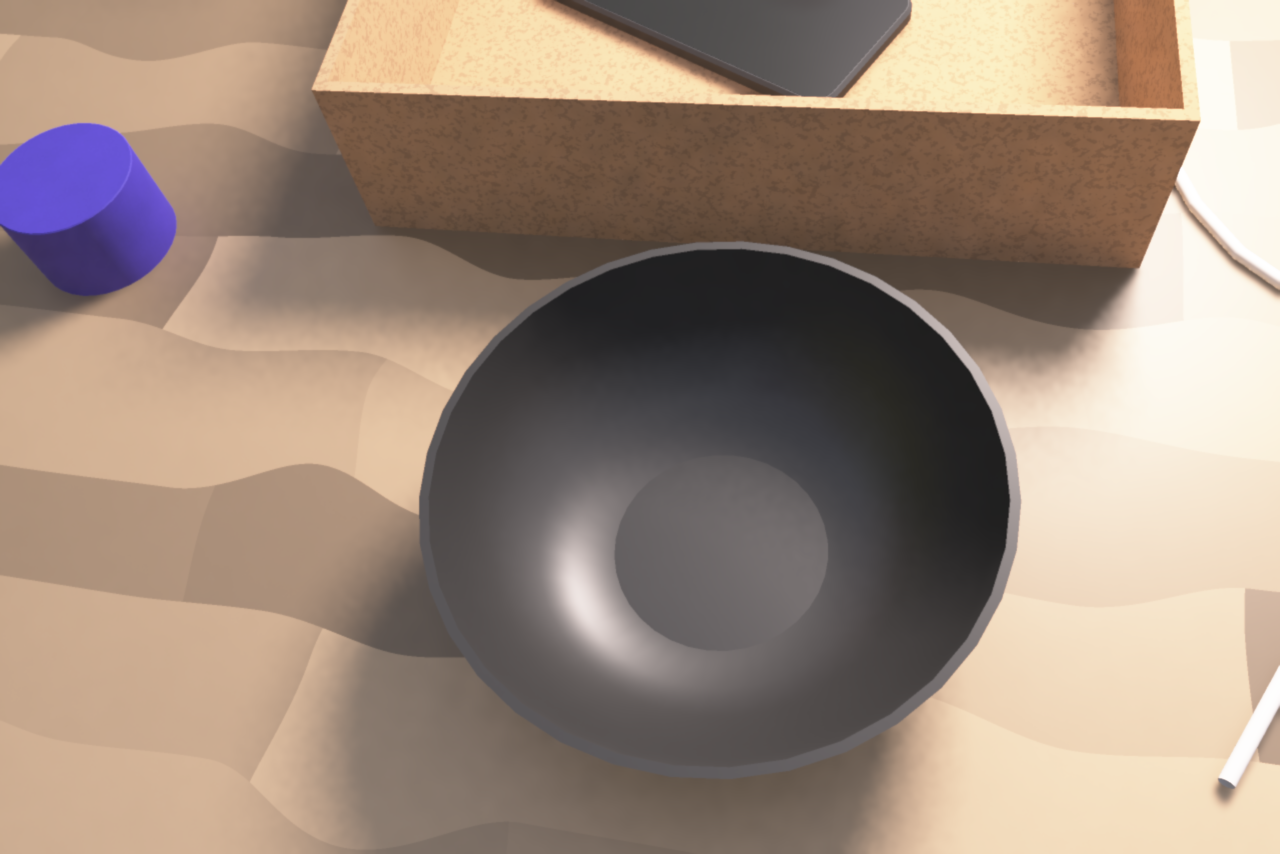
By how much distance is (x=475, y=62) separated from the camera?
20.52 inches

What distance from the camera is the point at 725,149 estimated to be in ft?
1.35

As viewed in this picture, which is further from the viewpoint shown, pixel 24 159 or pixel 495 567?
pixel 24 159

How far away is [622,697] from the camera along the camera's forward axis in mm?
354

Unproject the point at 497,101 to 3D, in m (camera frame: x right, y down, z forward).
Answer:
(-0.050, -0.114, 0.408)

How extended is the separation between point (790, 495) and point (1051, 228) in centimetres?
13.8

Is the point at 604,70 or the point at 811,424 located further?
the point at 604,70

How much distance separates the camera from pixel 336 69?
1.397 ft

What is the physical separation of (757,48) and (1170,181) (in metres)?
0.18

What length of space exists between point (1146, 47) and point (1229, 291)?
95mm

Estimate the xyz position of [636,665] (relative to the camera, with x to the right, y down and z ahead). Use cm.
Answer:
(-0.1, 7.5, 36.8)

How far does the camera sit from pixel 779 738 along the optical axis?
1.089 ft

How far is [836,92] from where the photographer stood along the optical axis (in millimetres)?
477

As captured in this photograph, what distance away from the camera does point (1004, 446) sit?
337 mm

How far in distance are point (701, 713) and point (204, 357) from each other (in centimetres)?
24.5

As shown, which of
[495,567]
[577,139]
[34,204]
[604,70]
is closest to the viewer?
[495,567]

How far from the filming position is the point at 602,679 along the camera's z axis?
14.14 inches
